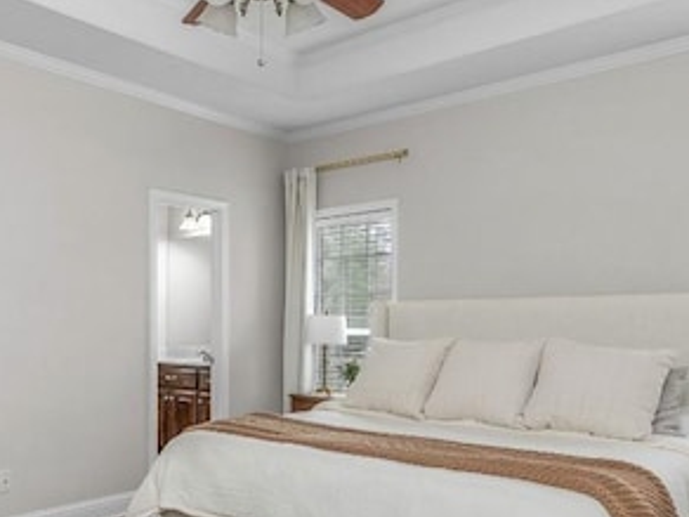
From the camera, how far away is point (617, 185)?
14.2 ft

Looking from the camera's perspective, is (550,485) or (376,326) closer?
(550,485)

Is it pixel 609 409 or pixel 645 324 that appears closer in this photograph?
pixel 609 409

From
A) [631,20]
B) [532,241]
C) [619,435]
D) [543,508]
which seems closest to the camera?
[543,508]

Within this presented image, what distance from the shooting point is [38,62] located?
3947 mm

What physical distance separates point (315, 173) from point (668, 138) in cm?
237

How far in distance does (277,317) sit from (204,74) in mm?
2036

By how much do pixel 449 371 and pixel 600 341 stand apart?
85 centimetres

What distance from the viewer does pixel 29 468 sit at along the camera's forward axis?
3715 millimetres

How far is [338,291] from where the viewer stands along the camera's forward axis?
5.47 metres

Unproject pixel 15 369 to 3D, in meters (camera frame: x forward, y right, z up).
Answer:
(3.70, -1.83, -0.61)

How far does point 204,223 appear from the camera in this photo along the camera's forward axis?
6.63 m

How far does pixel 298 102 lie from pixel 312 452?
2867mm

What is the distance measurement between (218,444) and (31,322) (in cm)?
151

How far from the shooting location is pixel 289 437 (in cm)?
301

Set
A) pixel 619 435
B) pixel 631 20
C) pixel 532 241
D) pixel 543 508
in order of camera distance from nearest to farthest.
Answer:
pixel 543 508 → pixel 619 435 → pixel 631 20 → pixel 532 241

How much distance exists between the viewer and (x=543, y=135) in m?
4.60

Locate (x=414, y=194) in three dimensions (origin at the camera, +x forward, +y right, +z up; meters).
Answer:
(5.09, 0.44, 0.42)

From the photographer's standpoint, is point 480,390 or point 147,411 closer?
point 480,390

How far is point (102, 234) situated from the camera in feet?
14.0

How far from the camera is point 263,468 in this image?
2.82 meters

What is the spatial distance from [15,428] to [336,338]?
2166mm

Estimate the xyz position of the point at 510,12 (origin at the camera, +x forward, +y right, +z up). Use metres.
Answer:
(4.12, 0.84, 1.28)
